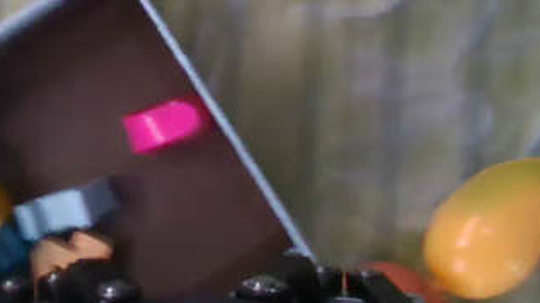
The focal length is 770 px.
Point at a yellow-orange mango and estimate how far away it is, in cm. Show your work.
Position in the image: (528, 188)
Edges: (460, 297), (523, 159)
Span in pixels = √((523 - 460)² + (297 - 159)²) = 152 px
Actual span ≈ 6.8 cm
Depth = focal length · actual span / span in pixels = 770 · 6.8 / 152 = 34.4 cm
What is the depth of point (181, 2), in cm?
36.6
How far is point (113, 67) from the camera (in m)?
0.364
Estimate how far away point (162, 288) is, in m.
0.359
